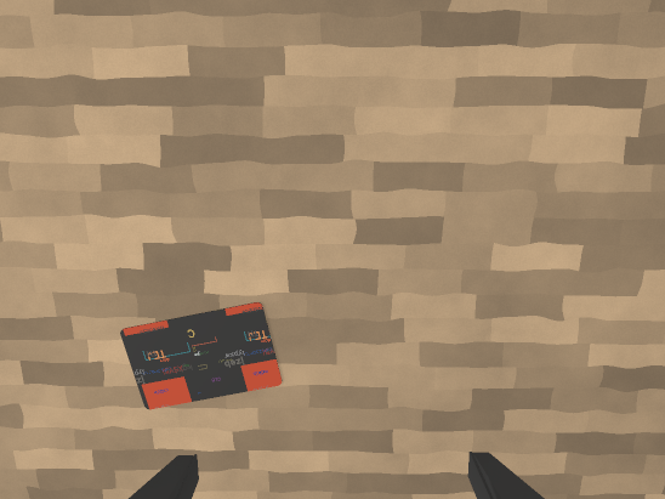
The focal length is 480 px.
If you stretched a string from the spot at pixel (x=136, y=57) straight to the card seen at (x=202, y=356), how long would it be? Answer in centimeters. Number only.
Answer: 16.8
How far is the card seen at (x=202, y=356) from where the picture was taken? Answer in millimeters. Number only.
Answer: 285
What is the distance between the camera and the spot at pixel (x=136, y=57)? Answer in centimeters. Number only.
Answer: 24.3
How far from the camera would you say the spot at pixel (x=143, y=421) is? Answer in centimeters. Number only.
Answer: 29.7
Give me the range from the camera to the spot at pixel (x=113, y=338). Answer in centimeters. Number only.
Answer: 28.3
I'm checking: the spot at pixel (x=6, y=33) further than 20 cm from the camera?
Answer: yep
